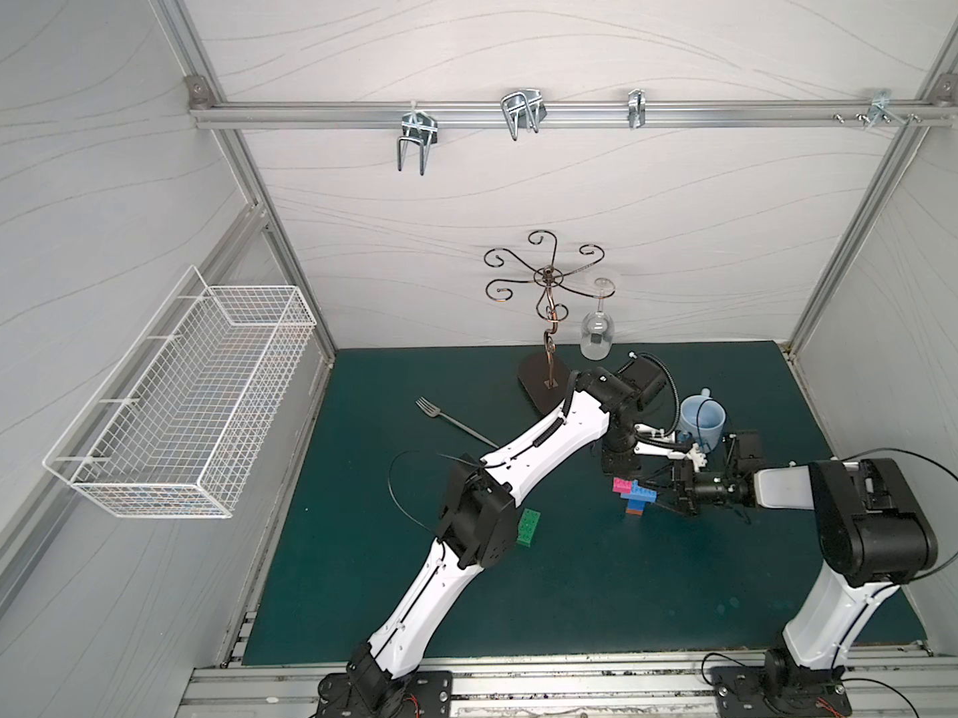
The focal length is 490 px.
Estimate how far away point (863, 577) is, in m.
0.52
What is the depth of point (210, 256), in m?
0.82
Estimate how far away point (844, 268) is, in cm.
106.6
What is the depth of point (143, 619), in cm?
67.8
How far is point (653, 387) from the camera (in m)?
0.76
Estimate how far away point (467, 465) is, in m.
0.59
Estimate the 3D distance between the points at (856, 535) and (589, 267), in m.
0.60
